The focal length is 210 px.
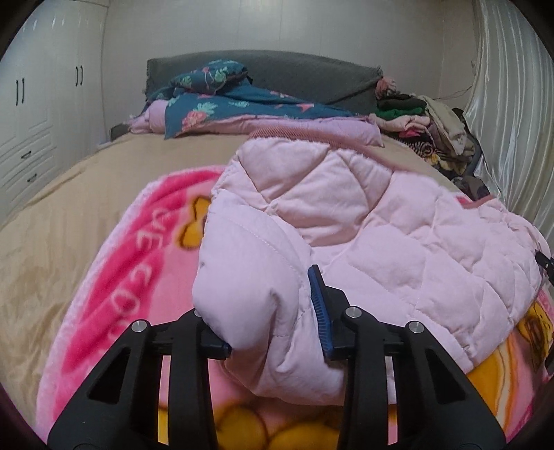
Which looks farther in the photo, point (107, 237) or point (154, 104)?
point (154, 104)

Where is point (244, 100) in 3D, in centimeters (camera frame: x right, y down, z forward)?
(-18.6, -70.3, 110.0)

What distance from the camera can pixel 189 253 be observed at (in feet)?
0.963

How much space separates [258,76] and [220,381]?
1.896 meters

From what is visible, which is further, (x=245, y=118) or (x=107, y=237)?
(x=245, y=118)

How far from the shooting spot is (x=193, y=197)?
409mm

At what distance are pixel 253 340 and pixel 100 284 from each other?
285mm

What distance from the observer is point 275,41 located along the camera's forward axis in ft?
4.775

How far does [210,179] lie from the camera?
47.3 cm

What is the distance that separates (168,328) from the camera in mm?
69

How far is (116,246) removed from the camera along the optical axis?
0.276 m

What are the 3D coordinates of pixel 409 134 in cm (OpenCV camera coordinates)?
(100.5, -65.2, 129.1)

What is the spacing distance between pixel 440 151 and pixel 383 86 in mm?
759

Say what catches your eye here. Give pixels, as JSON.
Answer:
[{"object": "quilted pink jacket", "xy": [364, 222]}, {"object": "tan sheet", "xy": [69, 194]}]

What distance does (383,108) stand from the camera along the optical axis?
148.0cm

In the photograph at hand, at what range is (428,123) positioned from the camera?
1239mm

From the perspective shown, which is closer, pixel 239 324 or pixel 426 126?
pixel 239 324

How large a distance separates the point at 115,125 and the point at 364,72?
2.649m
